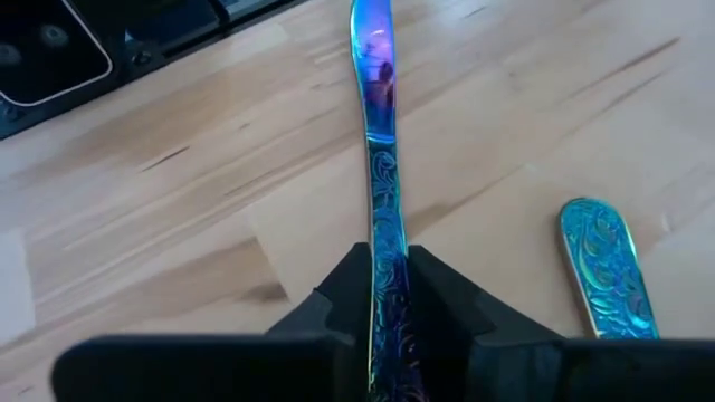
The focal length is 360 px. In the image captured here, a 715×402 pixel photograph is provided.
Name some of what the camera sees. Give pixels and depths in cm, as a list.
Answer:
- teal handle [609,268]: 10.3 cm
- blade [374,46]: 15.9 cm
- iridescent blue-purple knife [379,134]: 13.6 cm

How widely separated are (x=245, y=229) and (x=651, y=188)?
0.446ft

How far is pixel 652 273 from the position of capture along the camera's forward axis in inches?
4.10

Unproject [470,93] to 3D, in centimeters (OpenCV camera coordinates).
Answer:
(4.6, -4.3, 14.6)

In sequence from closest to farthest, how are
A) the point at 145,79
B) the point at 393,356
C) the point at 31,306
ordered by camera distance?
1. the point at 393,356
2. the point at 31,306
3. the point at 145,79

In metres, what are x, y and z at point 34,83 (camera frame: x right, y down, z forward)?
(-0.134, -0.048, 0.150)

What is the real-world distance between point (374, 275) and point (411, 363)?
1.02 inches

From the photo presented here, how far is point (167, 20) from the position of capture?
17.9 centimetres

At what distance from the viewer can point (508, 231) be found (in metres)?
0.115

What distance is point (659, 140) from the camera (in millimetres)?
127

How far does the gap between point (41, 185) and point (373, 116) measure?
134mm

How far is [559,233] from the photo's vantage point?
0.111m

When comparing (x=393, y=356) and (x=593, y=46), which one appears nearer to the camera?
(x=393, y=356)

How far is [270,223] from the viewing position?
124mm

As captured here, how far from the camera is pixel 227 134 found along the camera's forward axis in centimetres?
14.7

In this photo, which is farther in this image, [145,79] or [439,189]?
[145,79]

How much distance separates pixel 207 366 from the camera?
0.034 m

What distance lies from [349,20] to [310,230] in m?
0.113
